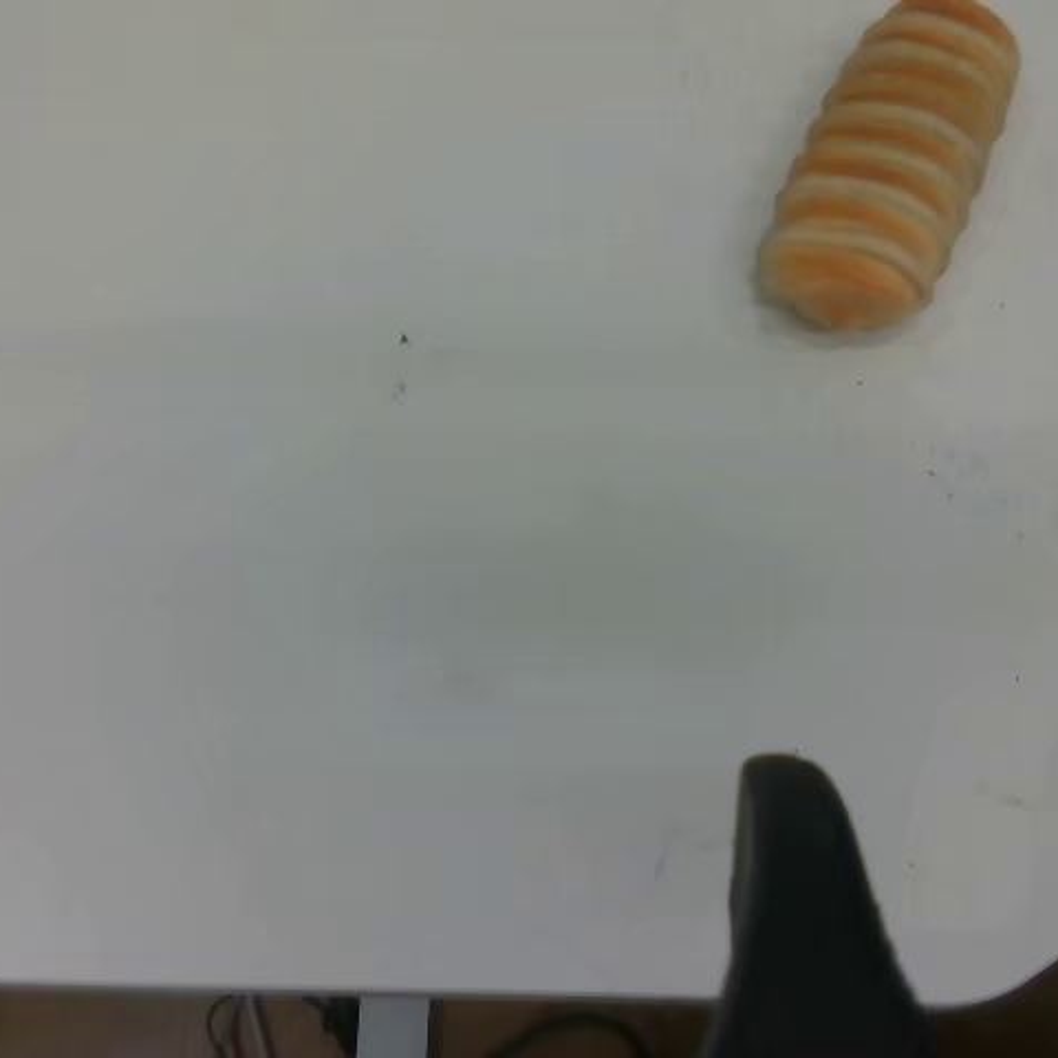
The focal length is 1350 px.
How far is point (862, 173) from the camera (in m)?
0.450
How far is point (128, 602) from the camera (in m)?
0.446
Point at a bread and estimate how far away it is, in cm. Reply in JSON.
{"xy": [887, 166], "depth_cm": 44.8}
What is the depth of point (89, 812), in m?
0.413
